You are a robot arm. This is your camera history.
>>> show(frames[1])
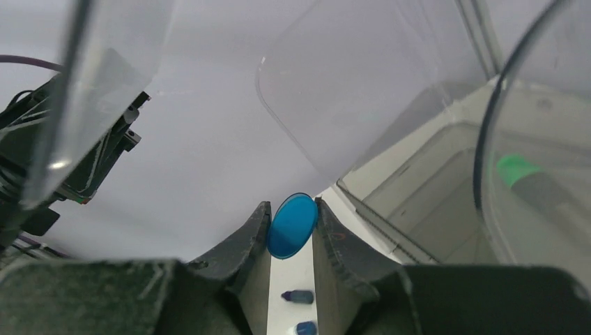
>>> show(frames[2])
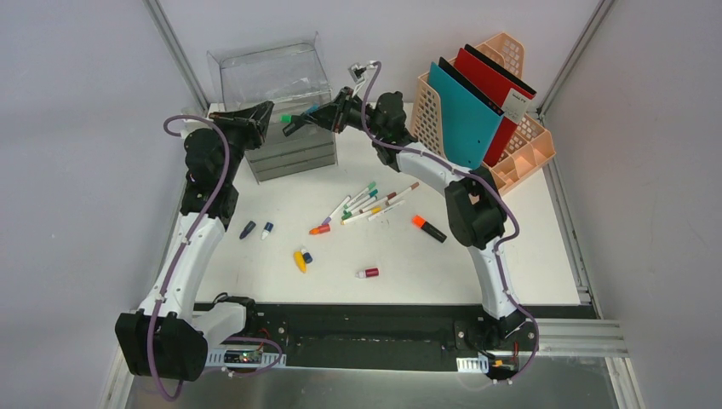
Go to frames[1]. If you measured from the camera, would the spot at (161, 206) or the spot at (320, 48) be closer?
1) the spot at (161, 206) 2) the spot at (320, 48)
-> 2
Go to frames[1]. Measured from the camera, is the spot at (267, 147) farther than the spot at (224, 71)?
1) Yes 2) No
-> 1
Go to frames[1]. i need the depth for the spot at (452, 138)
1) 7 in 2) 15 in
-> 2
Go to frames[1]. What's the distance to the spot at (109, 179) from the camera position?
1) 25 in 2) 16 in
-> 1
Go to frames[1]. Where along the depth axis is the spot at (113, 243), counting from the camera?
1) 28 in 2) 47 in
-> 1
